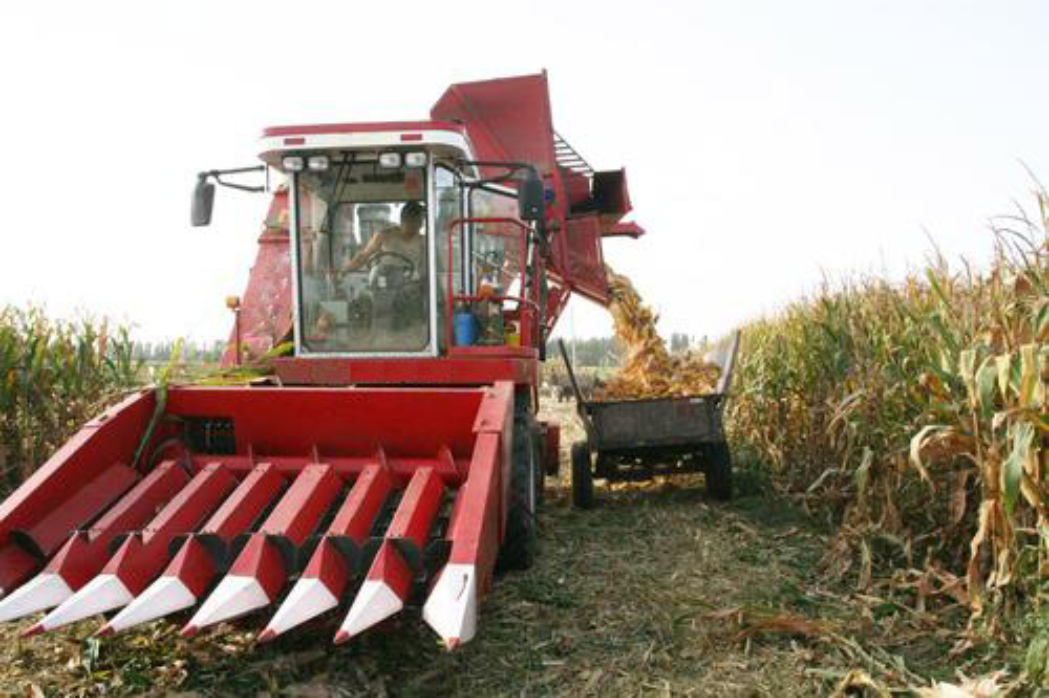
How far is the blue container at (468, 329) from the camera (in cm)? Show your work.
Opposite edges: (465, 308), (465, 346)
Actual span ≈ 21.0 cm
Span in pixels = 346 − 308 = 38 px
Focal length ≈ 920 px
Distance from the camera = focal length × actual span / span in pixels = 920 × 21.0 / 38 = 508.4 cm
